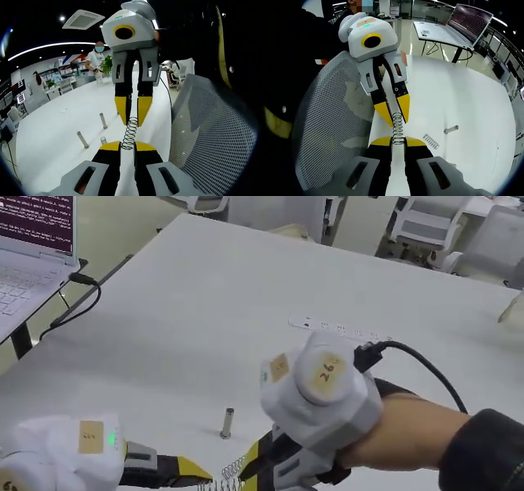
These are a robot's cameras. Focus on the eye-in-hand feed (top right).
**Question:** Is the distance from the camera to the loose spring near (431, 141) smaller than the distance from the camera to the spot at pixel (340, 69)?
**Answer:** Nope

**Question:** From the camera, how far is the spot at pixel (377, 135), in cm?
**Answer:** 21.8 cm

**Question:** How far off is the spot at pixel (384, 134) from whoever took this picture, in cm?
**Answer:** 22.0 cm

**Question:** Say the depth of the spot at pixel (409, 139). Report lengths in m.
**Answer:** 0.100 m

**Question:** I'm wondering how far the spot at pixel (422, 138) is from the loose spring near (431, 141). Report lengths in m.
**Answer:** 0.028 m

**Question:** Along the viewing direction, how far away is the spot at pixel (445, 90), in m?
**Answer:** 0.288 m

